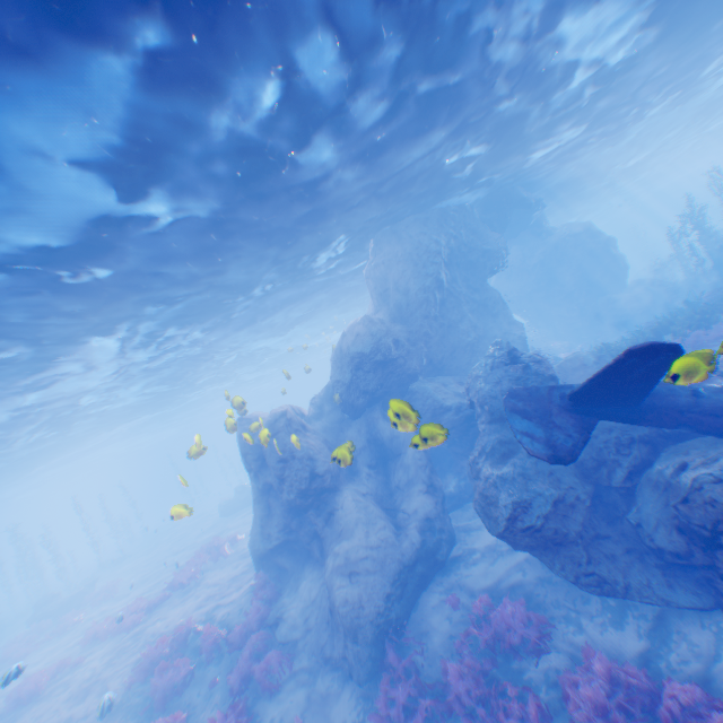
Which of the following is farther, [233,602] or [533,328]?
[533,328]

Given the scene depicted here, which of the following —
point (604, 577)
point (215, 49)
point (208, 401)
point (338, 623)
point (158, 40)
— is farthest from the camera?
point (208, 401)

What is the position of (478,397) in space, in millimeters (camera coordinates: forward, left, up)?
(12094, -3912, -1190)

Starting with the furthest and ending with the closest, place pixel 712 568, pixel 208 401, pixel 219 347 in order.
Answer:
pixel 208 401 → pixel 219 347 → pixel 712 568

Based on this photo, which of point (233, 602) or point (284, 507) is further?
point (233, 602)

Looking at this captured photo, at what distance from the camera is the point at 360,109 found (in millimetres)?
9930

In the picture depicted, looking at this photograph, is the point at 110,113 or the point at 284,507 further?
the point at 284,507

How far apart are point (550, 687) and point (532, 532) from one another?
3391 mm

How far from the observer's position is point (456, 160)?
15.7 meters

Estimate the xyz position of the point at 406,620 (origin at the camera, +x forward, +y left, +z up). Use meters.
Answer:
(10.96, -1.35, -7.86)

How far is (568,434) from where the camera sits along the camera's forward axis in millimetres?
7938

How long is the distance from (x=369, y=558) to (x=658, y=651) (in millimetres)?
7237

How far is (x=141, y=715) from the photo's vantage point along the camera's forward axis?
11898mm

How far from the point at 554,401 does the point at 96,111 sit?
36.4 feet

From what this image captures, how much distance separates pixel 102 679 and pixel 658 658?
18.7 metres

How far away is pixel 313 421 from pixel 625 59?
19381 mm

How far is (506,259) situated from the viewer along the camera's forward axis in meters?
21.7

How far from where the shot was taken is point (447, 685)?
356 inches

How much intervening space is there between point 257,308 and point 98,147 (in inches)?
587

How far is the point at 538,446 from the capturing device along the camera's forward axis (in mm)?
7797

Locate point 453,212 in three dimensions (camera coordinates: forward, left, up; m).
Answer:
(20.66, -5.26, 8.49)

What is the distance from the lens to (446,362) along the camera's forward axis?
59.6ft

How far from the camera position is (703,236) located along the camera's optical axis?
2561 centimetres
